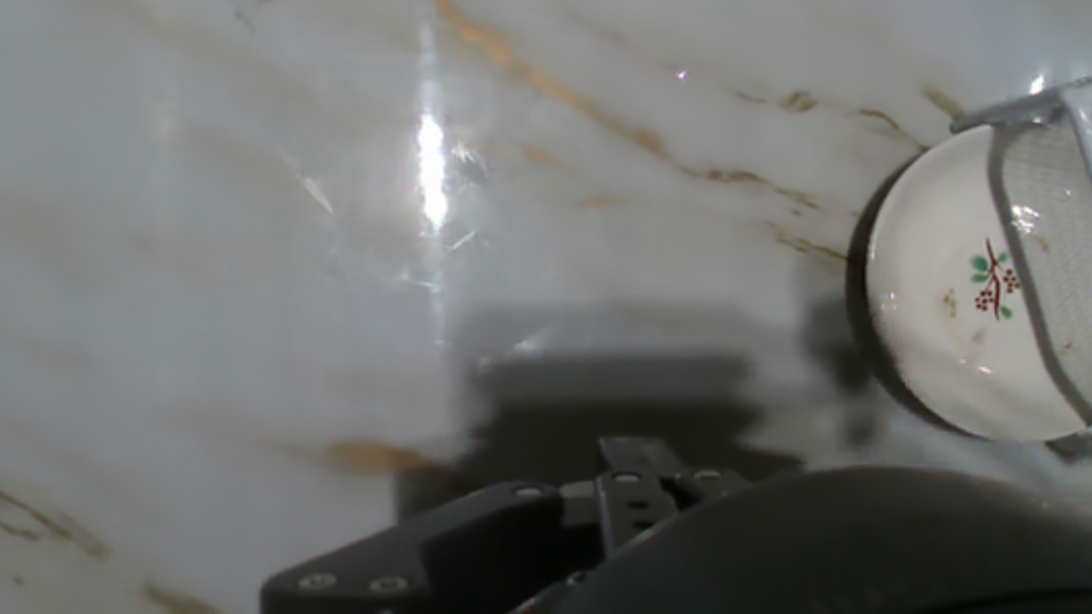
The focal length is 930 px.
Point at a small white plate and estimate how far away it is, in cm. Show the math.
Position in the image: (941, 274)
Endpoints: (914, 165), (1000, 438)
Span in the image = √((1000 - 914)² + (438 - 165)²) = 286 px
Real span ≈ 9.3 cm
Depth = focal length · real span / span in the image = 930 · 9.3 / 286 = 30.2 cm
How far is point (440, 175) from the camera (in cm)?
31.6
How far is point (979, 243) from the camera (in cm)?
31.3
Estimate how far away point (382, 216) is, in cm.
31.5
